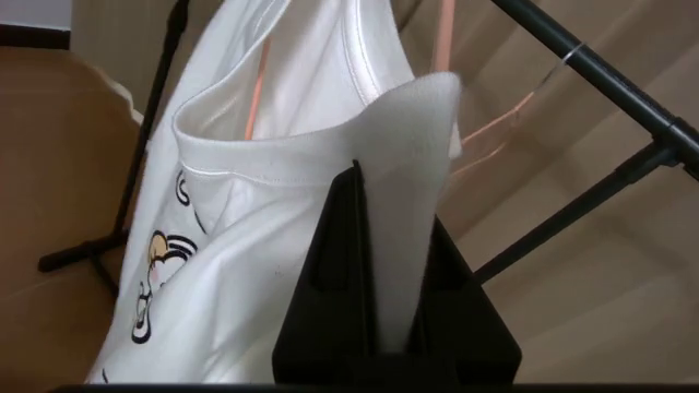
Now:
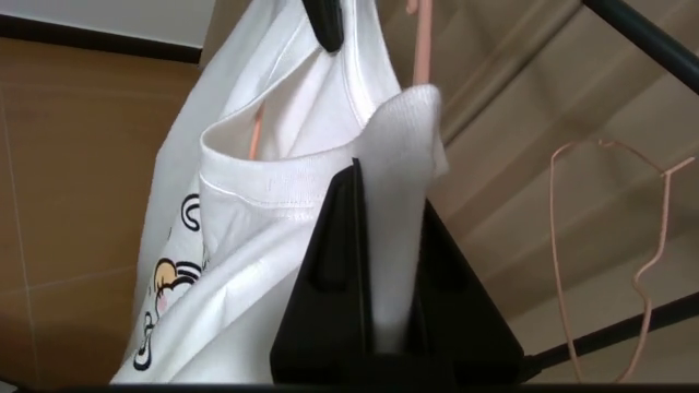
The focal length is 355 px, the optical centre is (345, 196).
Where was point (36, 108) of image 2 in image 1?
out of view
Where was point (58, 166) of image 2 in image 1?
out of view
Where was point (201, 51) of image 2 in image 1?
[70, 34]
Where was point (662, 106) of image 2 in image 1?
[525, 53]
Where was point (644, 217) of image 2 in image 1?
[523, 157]
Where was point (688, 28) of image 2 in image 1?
out of view
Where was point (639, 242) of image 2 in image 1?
[521, 180]
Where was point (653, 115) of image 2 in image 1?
[519, 62]
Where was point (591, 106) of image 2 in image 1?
[469, 58]
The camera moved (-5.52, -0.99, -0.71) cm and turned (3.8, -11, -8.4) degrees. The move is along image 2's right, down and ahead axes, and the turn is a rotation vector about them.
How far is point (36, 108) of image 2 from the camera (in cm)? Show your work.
Match in image 1: out of view, so can't triangulate
Depth ≈ 119.0 cm
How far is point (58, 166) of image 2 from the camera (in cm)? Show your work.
Match in image 1: out of view, so can't triangulate
Depth ≈ 111.7 cm
